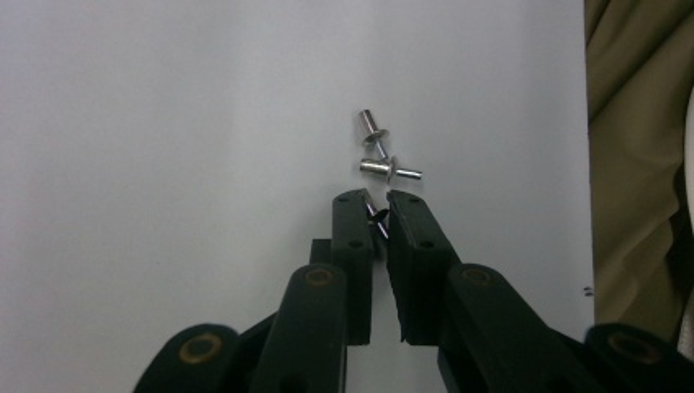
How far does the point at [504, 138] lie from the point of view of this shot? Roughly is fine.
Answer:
118 mm.
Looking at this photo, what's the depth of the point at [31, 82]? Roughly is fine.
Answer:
112 mm.
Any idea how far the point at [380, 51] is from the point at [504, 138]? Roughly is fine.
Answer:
51 mm.
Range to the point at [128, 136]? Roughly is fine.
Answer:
112 mm.
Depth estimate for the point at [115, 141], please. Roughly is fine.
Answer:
112 mm.
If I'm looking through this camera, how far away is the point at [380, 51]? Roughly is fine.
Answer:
118 mm.
